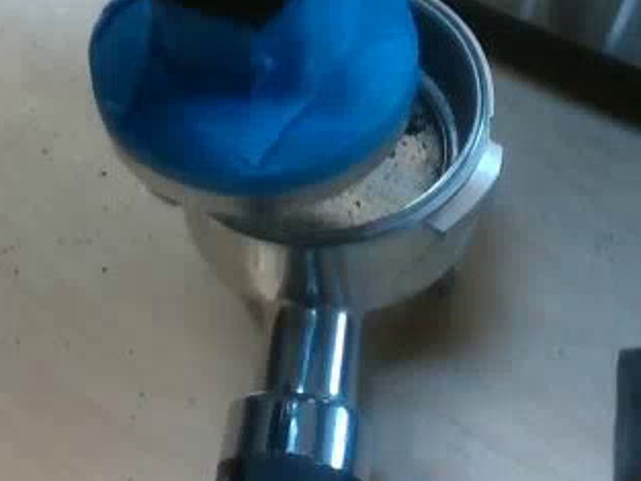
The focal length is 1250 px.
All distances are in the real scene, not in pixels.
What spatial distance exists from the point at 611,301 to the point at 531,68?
2.70 inches

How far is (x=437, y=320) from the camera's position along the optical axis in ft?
0.882

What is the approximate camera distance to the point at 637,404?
0.355ft

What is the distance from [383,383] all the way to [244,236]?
0.062 meters

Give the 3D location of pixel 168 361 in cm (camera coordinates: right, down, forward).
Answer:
(-3.2, 2.6, 26.6)

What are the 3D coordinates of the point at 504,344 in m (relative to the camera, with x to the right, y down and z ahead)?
(0.038, 0.022, 0.265)

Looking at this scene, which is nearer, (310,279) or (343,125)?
(343,125)

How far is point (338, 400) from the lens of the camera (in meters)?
0.223

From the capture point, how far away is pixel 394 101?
183 millimetres

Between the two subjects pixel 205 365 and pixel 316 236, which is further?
pixel 205 365

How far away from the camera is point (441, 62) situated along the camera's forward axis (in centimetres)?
23.4

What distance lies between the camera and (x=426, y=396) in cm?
25.9

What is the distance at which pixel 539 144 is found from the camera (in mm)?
295

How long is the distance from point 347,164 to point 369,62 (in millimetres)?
16

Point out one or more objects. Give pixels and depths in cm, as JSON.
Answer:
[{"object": "metal holder", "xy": [472, 113], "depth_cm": 22.3}, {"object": "blue tamper", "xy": [250, 82], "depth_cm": 17.8}]

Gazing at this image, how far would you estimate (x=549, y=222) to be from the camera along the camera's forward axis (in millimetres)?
282

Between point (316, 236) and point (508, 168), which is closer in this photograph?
point (316, 236)

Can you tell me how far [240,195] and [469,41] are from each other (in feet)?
0.219
